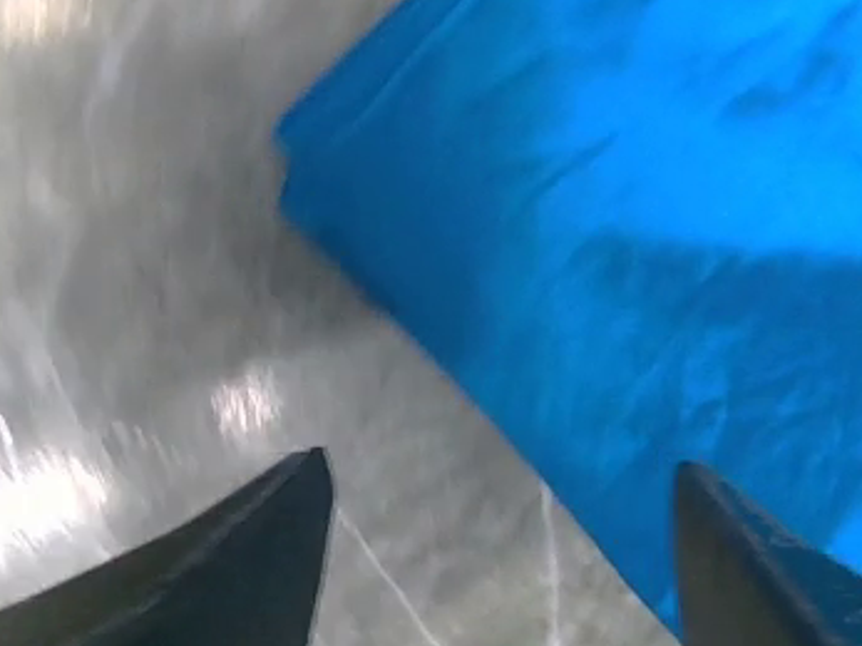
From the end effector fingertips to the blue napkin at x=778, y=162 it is 15 centimetres.
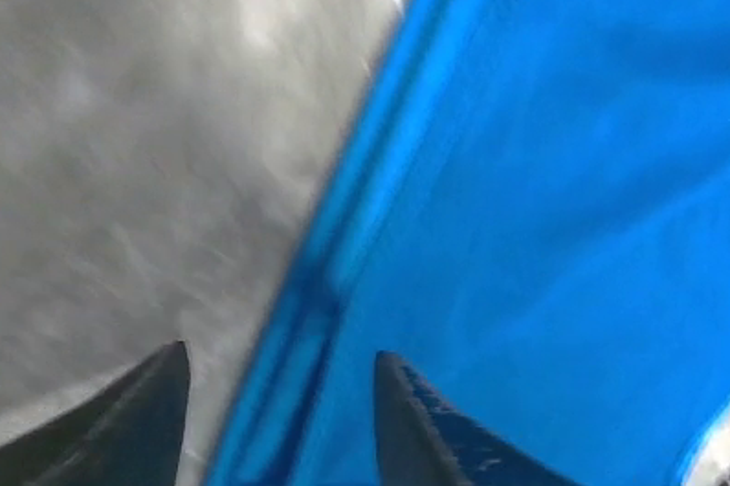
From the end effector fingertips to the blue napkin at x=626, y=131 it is 12 centimetres.
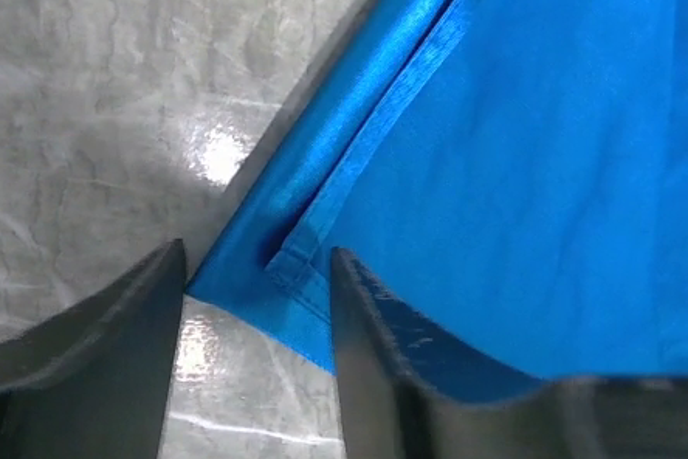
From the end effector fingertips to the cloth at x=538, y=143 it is 10 centimetres.
